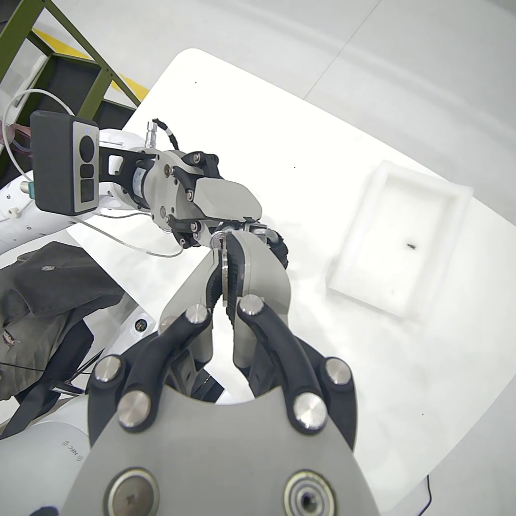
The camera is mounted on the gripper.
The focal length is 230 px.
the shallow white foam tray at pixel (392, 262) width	17.2 centimetres.
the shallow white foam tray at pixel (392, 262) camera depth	41.9 centimetres.
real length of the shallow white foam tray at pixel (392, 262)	25.8 centimetres.
